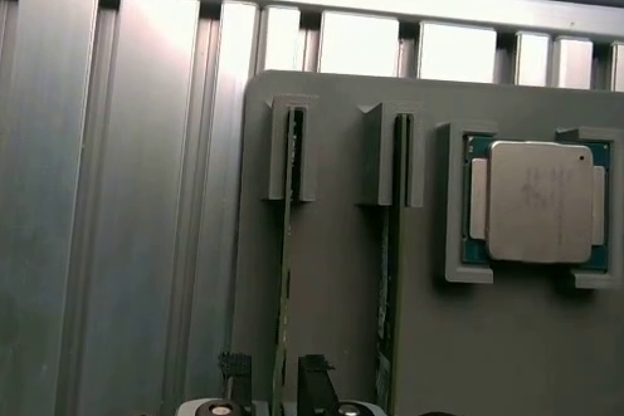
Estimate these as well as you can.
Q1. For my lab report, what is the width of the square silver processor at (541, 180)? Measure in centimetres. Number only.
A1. 3.7

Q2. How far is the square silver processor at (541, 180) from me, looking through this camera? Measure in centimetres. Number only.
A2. 17.3

